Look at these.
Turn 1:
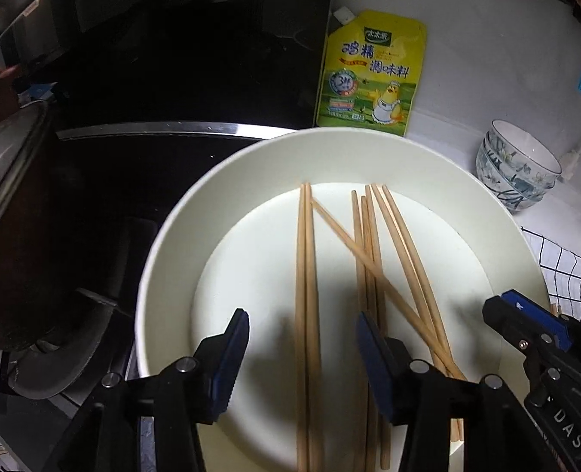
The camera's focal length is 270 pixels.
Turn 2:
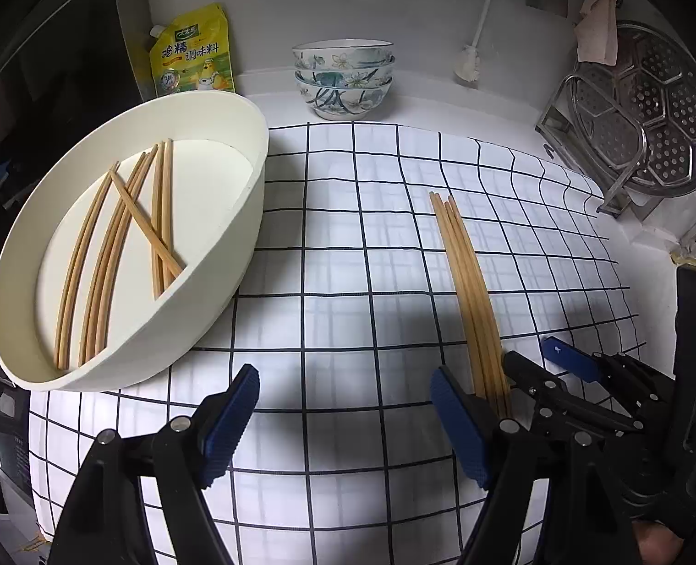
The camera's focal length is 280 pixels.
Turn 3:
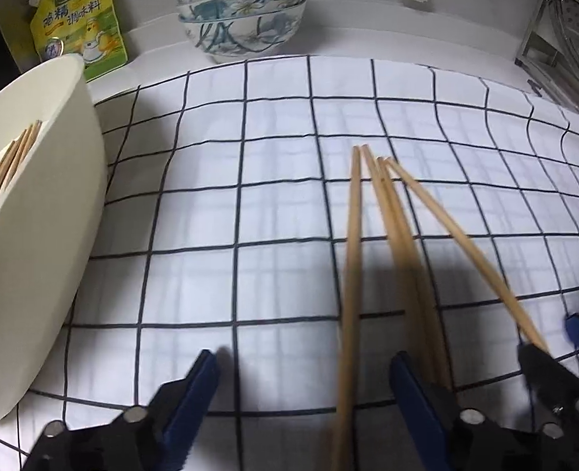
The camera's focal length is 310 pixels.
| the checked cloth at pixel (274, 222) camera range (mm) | 155 |
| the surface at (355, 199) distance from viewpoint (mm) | 159 |
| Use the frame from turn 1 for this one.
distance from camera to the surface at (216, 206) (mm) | 185 |
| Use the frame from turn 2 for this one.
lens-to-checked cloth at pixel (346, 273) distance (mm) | 206 |
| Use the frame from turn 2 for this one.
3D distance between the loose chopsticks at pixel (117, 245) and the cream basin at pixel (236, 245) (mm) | 133 |
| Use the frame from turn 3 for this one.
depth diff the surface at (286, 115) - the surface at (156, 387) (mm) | 88 |
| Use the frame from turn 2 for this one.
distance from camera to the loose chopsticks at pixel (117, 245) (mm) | 171 |
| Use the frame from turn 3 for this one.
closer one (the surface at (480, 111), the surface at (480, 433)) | surface at (480, 433) |
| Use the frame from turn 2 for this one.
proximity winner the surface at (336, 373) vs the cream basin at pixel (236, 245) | cream basin at pixel (236, 245) |
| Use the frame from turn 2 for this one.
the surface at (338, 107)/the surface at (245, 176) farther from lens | surface at (338, 107) |
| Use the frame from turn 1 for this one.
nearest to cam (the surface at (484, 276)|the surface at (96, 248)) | surface at (96, 248) |
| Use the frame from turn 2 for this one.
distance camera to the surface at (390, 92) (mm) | 370 |
